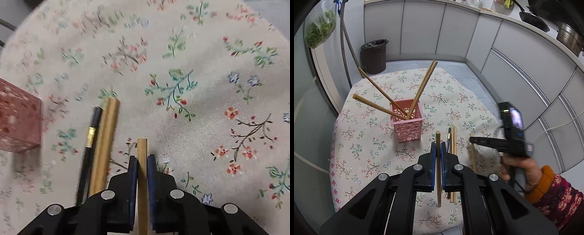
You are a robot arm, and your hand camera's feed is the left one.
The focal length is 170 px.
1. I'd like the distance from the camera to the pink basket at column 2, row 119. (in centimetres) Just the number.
14.7
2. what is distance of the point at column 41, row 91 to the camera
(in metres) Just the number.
0.223
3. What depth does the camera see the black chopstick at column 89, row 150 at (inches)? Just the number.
6.4
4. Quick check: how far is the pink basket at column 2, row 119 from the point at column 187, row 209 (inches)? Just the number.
7.9
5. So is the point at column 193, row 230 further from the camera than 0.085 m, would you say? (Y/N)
N
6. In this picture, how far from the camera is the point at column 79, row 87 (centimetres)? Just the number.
19.5
